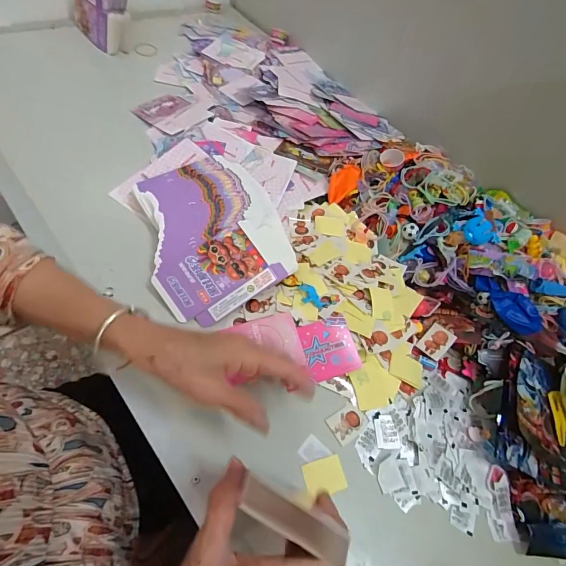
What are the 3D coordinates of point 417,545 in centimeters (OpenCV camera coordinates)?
(12.2, 23.8, 32.7)

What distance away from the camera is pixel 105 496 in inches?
13.56

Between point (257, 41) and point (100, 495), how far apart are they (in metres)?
0.832

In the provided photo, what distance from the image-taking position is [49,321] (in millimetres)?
299

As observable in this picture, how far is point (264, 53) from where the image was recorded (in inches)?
29.03

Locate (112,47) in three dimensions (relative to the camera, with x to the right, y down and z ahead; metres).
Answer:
(-0.313, -0.430, 0.661)

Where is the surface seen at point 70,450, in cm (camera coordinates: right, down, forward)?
(-20.1, 15.9, 34.2)

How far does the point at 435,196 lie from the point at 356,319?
23.5cm

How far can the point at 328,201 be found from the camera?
20.95 inches

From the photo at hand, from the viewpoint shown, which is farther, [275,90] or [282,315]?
[275,90]

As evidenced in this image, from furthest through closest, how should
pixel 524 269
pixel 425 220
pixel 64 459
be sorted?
pixel 425 220
pixel 524 269
pixel 64 459

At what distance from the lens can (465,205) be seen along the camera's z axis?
52.0cm

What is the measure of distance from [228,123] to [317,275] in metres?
0.316

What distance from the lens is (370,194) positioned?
20.89 inches

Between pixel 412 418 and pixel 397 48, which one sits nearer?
pixel 412 418

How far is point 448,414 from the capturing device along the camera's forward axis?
0.392 m

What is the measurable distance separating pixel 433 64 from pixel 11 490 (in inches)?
33.65

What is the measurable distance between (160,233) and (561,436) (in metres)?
0.500

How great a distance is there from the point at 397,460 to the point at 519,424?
0.424ft

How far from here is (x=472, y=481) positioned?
1.177 feet

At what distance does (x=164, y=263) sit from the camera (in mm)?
412

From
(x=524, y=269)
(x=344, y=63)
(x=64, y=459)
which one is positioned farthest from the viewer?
(x=344, y=63)

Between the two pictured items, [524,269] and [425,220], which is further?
[425,220]
